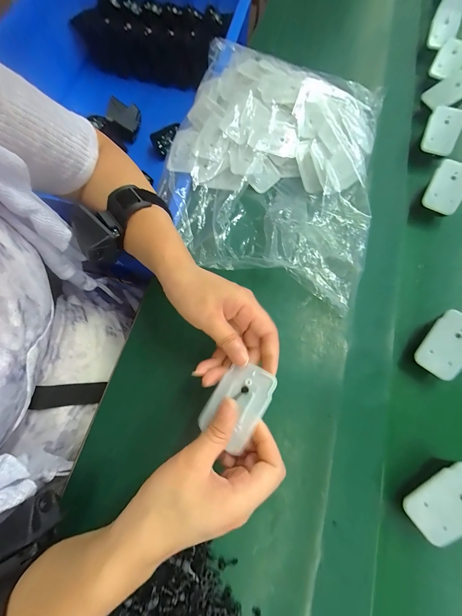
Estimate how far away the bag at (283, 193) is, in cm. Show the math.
Opposite edges: (279, 58), (207, 268)
True size ≈ 29.3 cm
Size in pixels = √((279 - 207)² + (268 - 58)²) = 222 px
Focal length ≈ 250 px
Distance from the camera = focal length · true size / size in pixels = 250 · 29.3 / 222 = 33.0 cm
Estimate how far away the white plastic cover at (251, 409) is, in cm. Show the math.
Opposite edges: (270, 373), (225, 451)
True size ≈ 7.5 cm
Size in pixels = √((270 - 225)² + (451 - 373)²) = 90 px
Distance from the camera = focal length · true size / size in pixels = 250 · 7.5 / 90 = 20.8 cm
